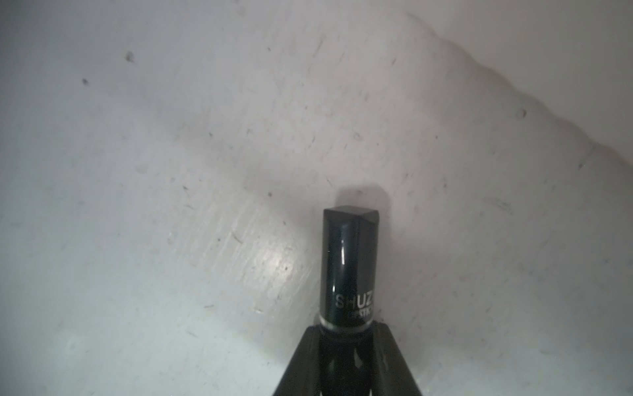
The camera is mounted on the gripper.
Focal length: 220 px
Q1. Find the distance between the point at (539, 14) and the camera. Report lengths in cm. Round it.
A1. About 8 cm

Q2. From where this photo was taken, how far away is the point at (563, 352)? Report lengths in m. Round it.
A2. About 0.10 m

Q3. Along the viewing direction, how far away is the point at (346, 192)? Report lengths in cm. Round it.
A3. About 9 cm

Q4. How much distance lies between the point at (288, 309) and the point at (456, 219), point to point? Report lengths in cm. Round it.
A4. About 8 cm

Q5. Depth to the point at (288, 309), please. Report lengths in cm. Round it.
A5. About 10 cm

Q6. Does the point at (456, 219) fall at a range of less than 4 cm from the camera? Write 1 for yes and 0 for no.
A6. 0

